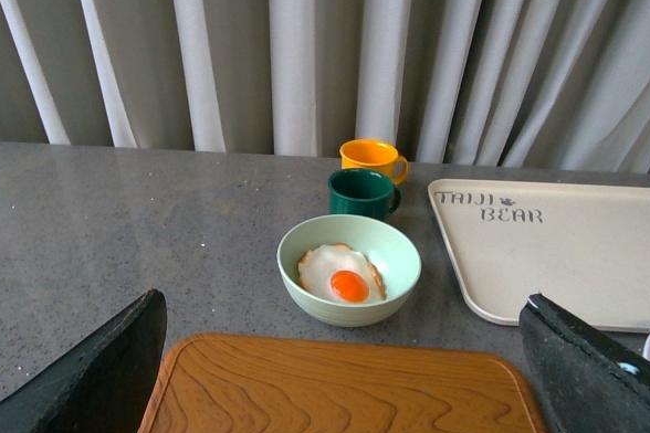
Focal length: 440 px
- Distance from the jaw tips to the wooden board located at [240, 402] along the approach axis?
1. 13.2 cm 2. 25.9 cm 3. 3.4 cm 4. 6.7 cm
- 1
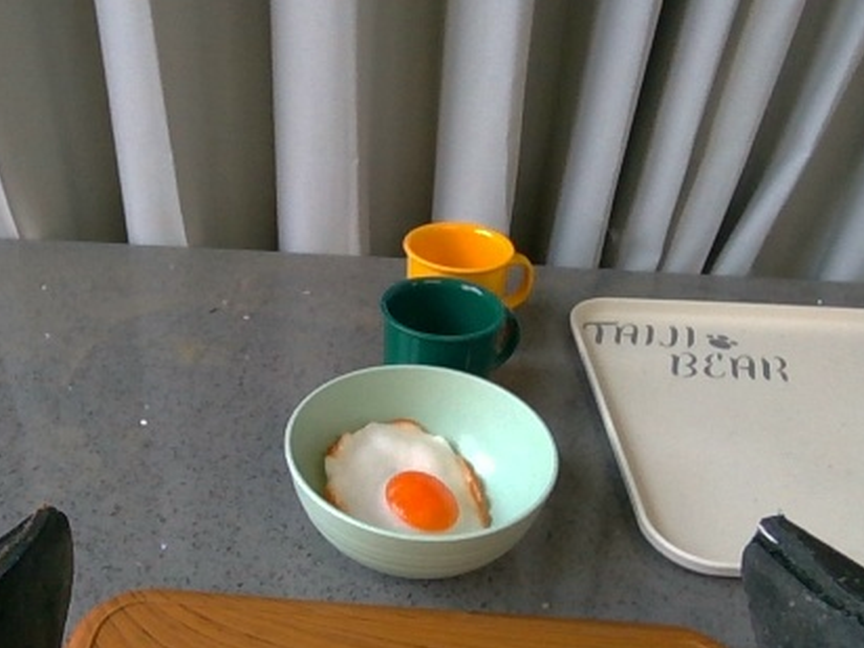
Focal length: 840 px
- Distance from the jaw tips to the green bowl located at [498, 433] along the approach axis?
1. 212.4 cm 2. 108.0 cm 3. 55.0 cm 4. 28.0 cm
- 4
